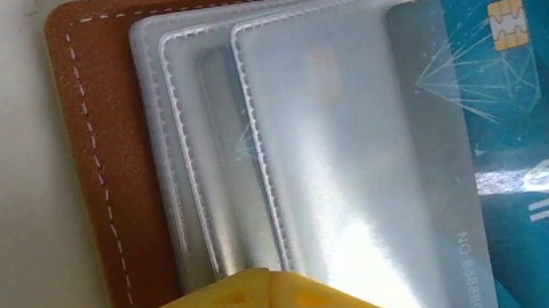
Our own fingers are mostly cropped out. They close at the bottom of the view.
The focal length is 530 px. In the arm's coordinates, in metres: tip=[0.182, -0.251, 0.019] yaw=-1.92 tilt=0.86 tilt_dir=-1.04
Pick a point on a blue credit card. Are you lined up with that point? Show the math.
Blue credit card: at (512, 70)
Where the gripper would land if lowered vertically: (225, 288)
Gap right in the image ~ 0.057 m
Gap up in the image ~ 0.046 m
Image right, in the arm's axes = (cos(yaw), sin(yaw)) = (cos(-1.92), sin(-1.92)) = (-0.342, -0.940)
Image up, in the arm's axes = (-sin(yaw), cos(yaw)) = (0.940, -0.342)
Move = gap right * image right + gap up * image up = 0.057 * (-0.342, -0.940) + 0.046 * (0.940, -0.342) = (0.024, -0.069) m
Target = tip + move = (0.182, -0.251) + (0.024, -0.069) = (0.206, -0.320) m
Length of the move = sqrt(0.024**2 + (-0.069)**2) = 0.073 m
Lined up (within 0.02 m)? 0.073 >= 0.02, so no
